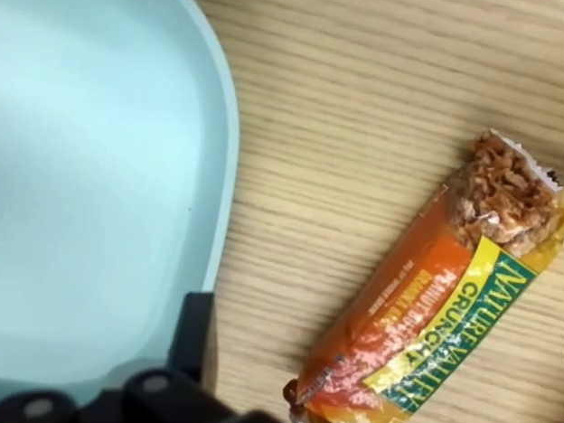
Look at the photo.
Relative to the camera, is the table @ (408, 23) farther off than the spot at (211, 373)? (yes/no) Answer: Yes.
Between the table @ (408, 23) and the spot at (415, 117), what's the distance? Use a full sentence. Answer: The Euclidean distance from the table @ (408, 23) to the spot at (415, 117) measures 0.032 meters.
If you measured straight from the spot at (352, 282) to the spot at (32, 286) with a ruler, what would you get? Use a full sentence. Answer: The estimated distance from the spot at (32, 286) to the spot at (352, 282) is 0.123 meters.
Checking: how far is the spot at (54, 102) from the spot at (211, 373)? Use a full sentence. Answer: The spot at (54, 102) and the spot at (211, 373) sit about 0.137 meters from each other.
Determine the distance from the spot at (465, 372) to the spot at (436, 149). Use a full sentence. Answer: The vector from the spot at (465, 372) to the spot at (436, 149) has a length of 0.089 meters.
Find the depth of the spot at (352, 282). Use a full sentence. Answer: Looking through the camera, the spot at (352, 282) is about 0.252 meters away.
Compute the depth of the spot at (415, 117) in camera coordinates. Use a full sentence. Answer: The spot at (415, 117) appears at a camera distance of 0.238 meters.
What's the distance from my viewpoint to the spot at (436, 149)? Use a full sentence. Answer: The estimated depth of the spot at (436, 149) from the camera is 0.241 meters.
